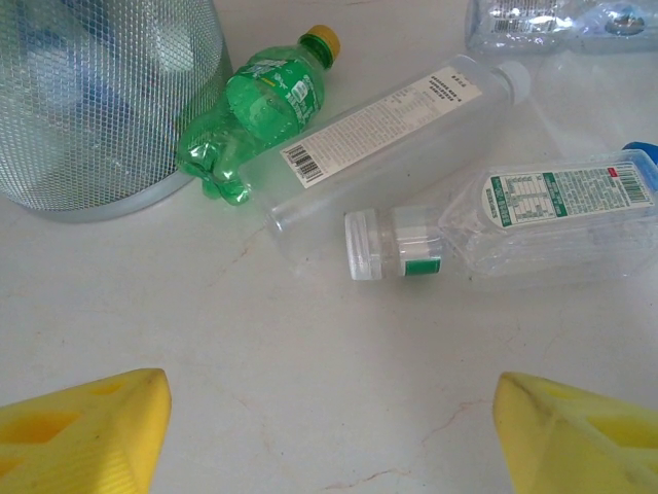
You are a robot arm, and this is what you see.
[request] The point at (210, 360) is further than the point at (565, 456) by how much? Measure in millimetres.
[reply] Roughly 172 mm.
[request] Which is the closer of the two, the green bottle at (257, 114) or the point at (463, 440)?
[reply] The point at (463, 440).
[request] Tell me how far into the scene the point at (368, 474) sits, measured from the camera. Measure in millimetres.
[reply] Roughly 202 mm.
